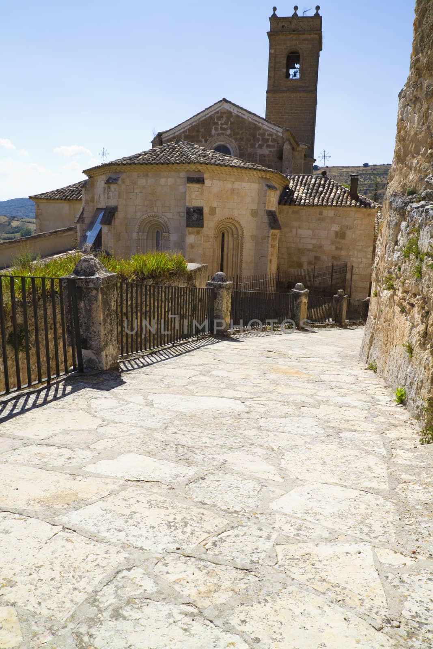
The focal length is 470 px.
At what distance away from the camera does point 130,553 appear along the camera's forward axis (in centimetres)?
245

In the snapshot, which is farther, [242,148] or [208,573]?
[242,148]

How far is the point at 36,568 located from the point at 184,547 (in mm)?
740

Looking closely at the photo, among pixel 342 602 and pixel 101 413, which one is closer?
pixel 342 602

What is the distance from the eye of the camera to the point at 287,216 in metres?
24.7

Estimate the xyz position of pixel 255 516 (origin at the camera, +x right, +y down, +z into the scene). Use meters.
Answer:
(0.24, 1.18, 2.87)

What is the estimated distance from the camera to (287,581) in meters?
2.30

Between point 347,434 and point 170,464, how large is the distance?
5.97ft

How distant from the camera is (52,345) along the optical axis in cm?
1072

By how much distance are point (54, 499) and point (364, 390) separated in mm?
4307

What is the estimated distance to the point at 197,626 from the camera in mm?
2000

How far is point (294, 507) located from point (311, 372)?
4.30 m

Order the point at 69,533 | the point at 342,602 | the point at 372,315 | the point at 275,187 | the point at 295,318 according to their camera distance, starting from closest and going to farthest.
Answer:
the point at 342,602, the point at 69,533, the point at 372,315, the point at 295,318, the point at 275,187

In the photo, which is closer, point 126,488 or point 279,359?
point 126,488

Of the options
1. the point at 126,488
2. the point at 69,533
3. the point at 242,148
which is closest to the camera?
the point at 69,533

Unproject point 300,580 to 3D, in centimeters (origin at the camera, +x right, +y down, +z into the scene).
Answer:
(42, 126, 231)

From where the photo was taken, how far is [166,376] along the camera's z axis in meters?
6.36

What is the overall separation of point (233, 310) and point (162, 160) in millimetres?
8300

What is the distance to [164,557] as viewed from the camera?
243 centimetres

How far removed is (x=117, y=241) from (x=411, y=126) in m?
16.2

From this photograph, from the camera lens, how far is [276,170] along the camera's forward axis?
24250mm

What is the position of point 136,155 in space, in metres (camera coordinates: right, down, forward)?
(-3.55, -7.47, 20.75)

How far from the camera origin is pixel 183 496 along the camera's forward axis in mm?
3066
